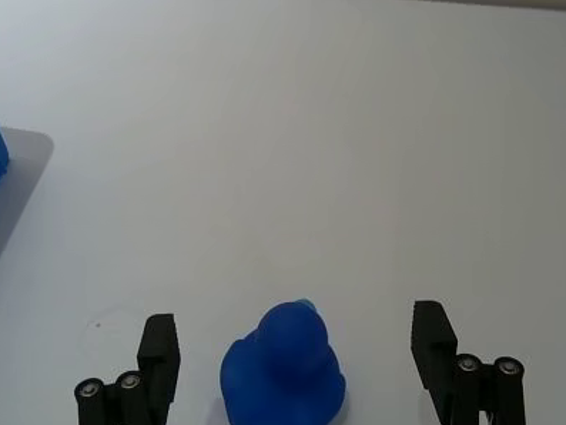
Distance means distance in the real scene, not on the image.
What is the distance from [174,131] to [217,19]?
116 millimetres

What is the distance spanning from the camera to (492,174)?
1.001ft

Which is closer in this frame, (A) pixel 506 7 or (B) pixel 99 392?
(B) pixel 99 392

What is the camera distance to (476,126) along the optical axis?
1.081 feet

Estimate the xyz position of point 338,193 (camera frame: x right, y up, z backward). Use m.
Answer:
(0.029, 0.010, -0.292)

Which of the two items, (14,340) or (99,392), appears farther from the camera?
(14,340)

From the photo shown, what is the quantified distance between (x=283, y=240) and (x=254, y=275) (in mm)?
24

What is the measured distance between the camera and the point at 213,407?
21.9 cm

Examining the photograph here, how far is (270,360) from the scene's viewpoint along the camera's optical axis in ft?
0.655

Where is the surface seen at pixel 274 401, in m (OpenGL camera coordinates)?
(-0.003, -0.066, -0.199)

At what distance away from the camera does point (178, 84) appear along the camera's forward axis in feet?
1.127

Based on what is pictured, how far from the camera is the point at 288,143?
12.41 inches

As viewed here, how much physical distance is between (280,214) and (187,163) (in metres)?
0.061

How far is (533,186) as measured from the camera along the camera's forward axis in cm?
30.1

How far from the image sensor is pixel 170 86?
342mm

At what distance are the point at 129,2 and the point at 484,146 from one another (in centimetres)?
26.5

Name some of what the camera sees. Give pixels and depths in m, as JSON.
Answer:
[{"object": "blue doll", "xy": [281, 375], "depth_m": 0.199}]

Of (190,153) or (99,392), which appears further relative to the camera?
(190,153)
